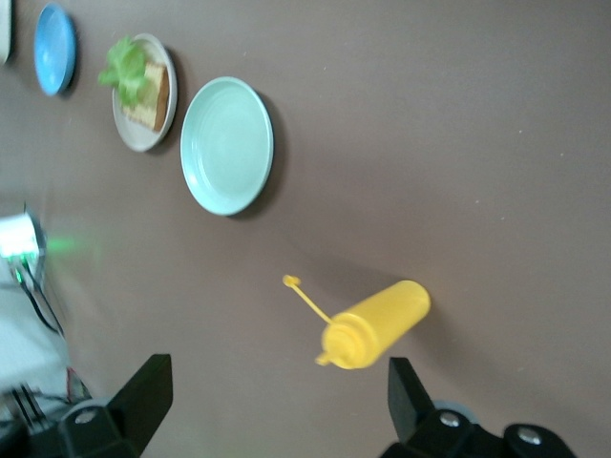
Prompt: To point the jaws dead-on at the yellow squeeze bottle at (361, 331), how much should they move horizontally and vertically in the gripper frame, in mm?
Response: Right: 55 mm and down: 36 mm.

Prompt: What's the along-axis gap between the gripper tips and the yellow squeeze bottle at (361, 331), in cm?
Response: About 12.8 cm.

